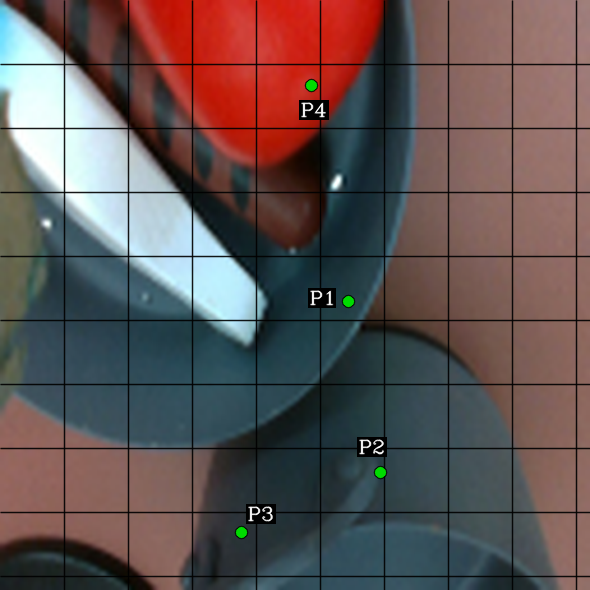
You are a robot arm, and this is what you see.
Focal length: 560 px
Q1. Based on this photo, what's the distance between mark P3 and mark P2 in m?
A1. 0.038 m

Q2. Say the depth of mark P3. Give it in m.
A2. 0.145 m

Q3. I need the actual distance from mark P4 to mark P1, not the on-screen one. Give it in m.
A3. 0.044 m

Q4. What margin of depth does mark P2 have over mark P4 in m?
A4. 0.028 m

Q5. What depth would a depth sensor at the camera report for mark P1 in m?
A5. 0.138 m

